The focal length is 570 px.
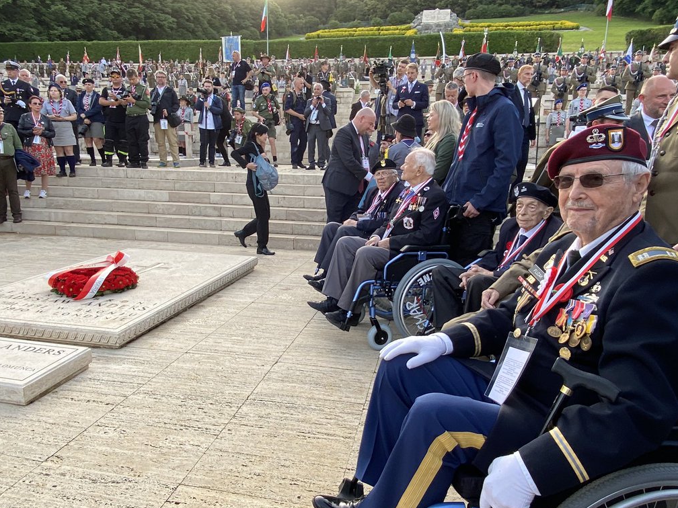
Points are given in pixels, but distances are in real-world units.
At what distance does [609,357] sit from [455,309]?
7.46 ft

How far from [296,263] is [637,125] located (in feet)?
14.0

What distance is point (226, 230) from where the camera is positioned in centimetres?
916

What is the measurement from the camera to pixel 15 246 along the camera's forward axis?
8432 millimetres

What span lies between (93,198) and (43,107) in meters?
1.99

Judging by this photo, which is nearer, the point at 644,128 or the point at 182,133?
the point at 644,128

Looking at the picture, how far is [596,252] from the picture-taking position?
191 centimetres

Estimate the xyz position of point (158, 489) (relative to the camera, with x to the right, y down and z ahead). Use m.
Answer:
(-0.82, 1.08, 2.57)

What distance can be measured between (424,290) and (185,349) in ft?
6.21

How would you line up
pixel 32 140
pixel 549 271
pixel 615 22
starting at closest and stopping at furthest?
pixel 549 271 < pixel 32 140 < pixel 615 22

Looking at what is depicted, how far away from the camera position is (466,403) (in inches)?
72.4

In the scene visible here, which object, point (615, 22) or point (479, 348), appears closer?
point (479, 348)

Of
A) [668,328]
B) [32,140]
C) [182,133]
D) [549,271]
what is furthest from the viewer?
[182,133]

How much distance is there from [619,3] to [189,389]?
217 ft

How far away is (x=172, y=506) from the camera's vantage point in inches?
96.3

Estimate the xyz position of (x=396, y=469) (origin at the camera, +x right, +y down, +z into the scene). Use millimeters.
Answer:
(181, 679, 1795)

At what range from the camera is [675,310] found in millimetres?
1616

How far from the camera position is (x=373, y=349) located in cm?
449

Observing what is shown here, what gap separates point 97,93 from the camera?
11.1 meters

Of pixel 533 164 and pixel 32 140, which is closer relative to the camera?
pixel 32 140

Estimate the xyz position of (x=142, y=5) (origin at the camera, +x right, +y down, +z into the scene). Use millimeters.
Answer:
(-18062, -22836, 52965)

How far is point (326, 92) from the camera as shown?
11.8 metres

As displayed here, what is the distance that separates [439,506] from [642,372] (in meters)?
0.69
